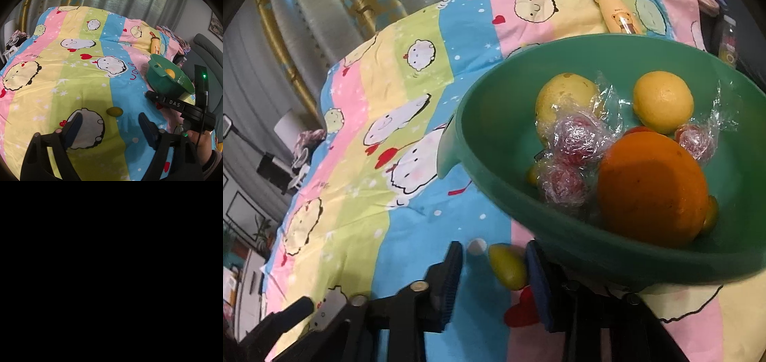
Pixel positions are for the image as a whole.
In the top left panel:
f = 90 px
**Question:** Depth estimate for the striped cartoon bedsheet at (83, 77), please.
**Answer:** approx. 192 mm

**Question:** Of the small green fruit at (114, 111) and the yellow bear-print bottle at (155, 45), which one is farther from the camera?
**Answer:** the yellow bear-print bottle

**Question:** Need to know the nearer one: point (63, 99) or the green bowl at (159, 82).
**Answer:** point (63, 99)

**Question:** Find which of point (39, 106) and point (146, 122) lies farther from the camera.
**Answer:** point (39, 106)

**Question:** Guess how far point (70, 53) is from the lens.
**Answer:** approx. 247 mm

**Question:** How much distance lies between the yellow bear-print bottle at (155, 45) and the striped cartoon bedsheet at (83, 77), point to point?
**Answer:** approx. 542 mm

**Question:** Point (48, 55) or point (66, 92), farther from camera?
**Answer:** point (48, 55)

**Question:** Say the depth of point (131, 73).
**Answer:** approx. 261 mm

